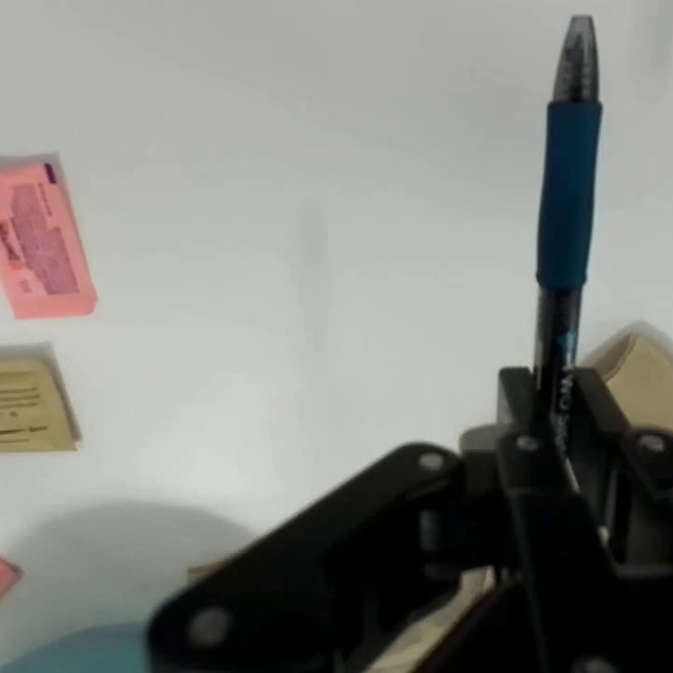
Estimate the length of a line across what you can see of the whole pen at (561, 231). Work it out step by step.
Actual size ≈ 1.1 cm
Edge pixels: (538, 230), (590, 234)
Size in pixels = √((590 - 538)² + (234 - 230)²) = 52 px
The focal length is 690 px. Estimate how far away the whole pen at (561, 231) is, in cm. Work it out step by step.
Distance = focal length × actual size / size in pixels = 690 × 1.1 / 52 = 14.6 cm
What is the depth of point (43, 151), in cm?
25.4
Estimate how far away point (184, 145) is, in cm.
25.6
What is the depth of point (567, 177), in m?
0.139
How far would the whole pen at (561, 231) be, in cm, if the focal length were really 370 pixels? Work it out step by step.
Distance = focal length × actual size / size in pixels = 370 × 1.1 / 52 = 7.8 cm
